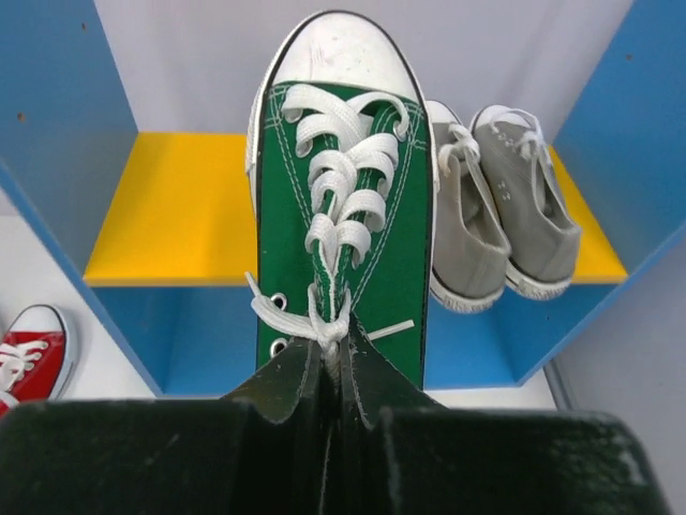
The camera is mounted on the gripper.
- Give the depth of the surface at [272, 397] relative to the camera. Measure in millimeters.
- Close to 75 mm.
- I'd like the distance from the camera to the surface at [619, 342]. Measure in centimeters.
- Around 53.9 cm.
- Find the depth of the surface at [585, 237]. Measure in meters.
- Approximately 0.421 m.
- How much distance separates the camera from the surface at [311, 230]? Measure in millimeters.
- Roughly 134 mm from the viewpoint.
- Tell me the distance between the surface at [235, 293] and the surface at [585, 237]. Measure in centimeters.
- Just about 47.8 cm.
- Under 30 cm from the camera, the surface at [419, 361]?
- yes
